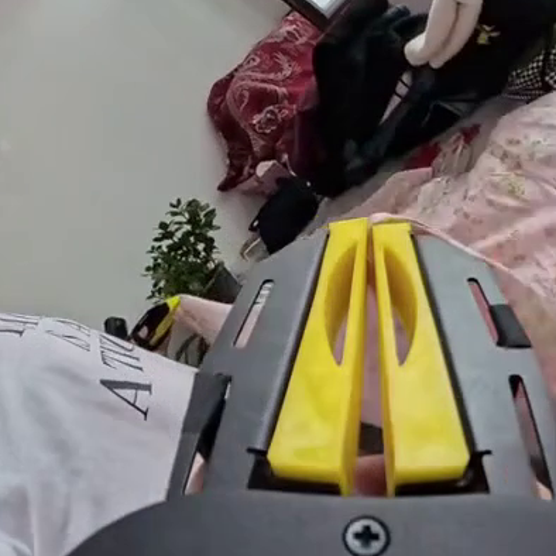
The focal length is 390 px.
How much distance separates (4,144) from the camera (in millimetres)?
1691

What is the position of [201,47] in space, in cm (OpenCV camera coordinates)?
(-49.9, -131.9, 206.5)

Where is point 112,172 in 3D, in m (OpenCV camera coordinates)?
(-0.851, -0.503, 1.888)

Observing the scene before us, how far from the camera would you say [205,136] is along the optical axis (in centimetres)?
205.9

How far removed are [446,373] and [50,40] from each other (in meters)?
2.505

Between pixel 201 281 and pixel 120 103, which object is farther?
pixel 120 103

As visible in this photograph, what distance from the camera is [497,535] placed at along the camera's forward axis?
0.043 metres

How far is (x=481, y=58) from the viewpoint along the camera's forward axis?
0.651 meters

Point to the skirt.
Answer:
(546, 203)

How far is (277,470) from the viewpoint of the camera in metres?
0.065

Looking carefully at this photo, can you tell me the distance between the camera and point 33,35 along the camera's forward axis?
1.737 metres

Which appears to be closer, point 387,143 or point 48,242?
point 387,143

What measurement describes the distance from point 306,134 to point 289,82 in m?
0.753

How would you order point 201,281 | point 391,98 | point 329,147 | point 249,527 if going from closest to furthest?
1. point 249,527
2. point 391,98
3. point 329,147
4. point 201,281

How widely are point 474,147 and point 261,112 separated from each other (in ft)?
4.156

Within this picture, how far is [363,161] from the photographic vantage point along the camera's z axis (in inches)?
45.10

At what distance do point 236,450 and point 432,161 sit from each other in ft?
3.067

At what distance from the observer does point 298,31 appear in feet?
5.987
